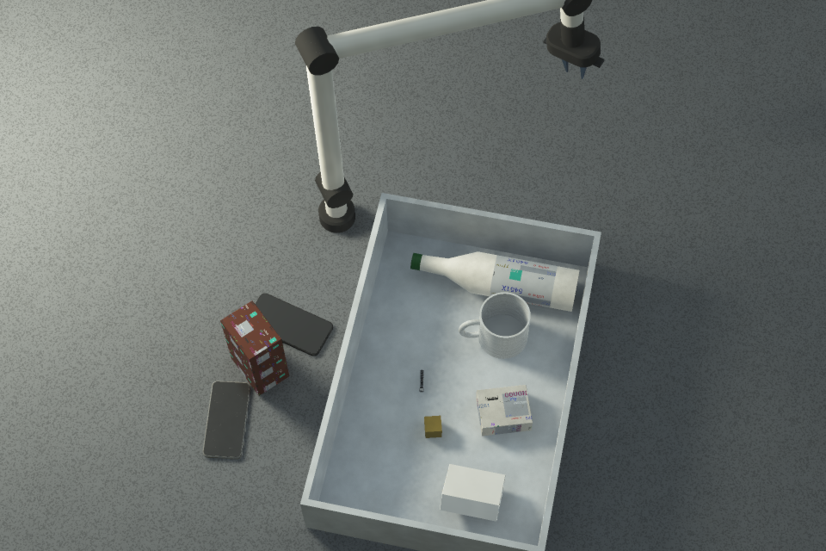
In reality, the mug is 0.1 meters wide.
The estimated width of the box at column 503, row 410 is 0.1 meters.
